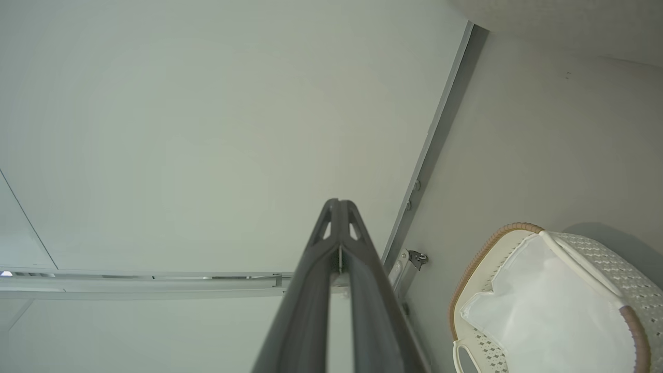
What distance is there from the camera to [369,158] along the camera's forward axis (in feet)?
2.532

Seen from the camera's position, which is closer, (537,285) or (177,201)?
(537,285)

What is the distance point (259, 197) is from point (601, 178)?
0.773m

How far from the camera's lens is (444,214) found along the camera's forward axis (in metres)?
0.771

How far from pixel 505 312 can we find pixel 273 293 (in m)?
0.665

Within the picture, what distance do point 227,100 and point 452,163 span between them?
0.647 metres

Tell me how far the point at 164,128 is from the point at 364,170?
55.9 cm

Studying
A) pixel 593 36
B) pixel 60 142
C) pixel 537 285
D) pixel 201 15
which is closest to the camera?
pixel 593 36

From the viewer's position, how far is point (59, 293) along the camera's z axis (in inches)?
28.66

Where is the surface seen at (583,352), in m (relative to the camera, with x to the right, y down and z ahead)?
(0.367, 0.244, 0.347)

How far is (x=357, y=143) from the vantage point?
74.1 centimetres

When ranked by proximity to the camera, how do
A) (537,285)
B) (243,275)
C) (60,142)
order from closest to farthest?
(537,285)
(60,142)
(243,275)

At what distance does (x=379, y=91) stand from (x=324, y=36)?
0.636ft

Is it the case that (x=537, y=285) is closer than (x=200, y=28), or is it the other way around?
(x=537, y=285)

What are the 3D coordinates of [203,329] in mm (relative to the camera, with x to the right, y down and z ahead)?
(-372, 422, 733)

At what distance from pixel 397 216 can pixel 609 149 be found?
0.595 metres

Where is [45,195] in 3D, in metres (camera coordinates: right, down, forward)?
(-0.791, 0.027, 0.668)

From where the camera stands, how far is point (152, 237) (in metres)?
0.815

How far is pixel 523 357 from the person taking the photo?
427 mm

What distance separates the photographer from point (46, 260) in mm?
766

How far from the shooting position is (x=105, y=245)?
807mm

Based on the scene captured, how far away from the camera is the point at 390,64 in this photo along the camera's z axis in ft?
2.088

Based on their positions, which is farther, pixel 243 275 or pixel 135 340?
pixel 243 275
